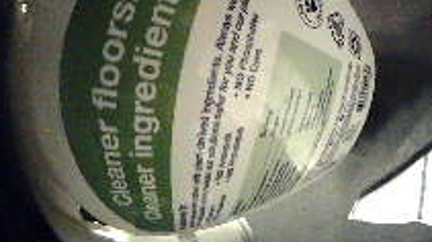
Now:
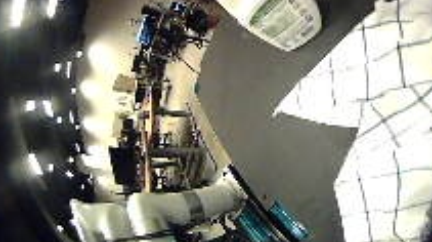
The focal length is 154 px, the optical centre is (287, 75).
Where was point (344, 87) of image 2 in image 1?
out of view
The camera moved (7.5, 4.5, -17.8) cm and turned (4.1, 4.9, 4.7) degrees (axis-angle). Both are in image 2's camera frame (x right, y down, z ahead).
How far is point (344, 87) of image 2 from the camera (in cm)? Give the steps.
Same point in image 1: out of view, so can't triangulate
Depth ≈ 21.7 cm
